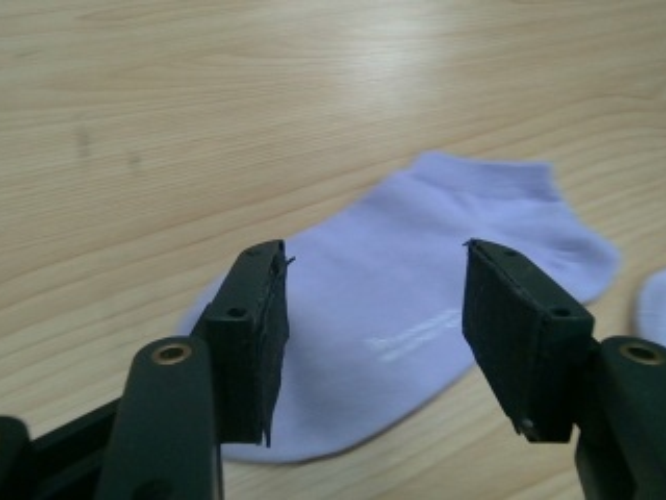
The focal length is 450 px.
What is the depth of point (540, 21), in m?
0.30
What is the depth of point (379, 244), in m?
0.19
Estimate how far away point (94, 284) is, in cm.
17.2
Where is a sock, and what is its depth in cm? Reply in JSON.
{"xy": [379, 353], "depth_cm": 16.3}
